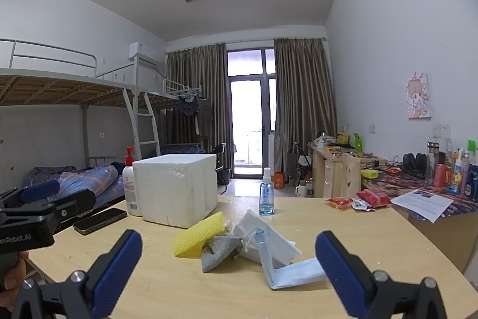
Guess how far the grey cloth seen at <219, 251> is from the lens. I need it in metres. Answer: 0.304
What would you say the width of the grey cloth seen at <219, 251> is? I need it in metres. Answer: 0.039
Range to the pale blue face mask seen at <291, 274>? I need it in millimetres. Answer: 288
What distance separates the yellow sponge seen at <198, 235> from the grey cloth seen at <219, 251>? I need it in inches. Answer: 2.0
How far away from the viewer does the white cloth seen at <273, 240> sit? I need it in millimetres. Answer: 296
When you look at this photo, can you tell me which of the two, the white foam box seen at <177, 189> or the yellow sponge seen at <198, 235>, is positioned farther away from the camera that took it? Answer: white foam box
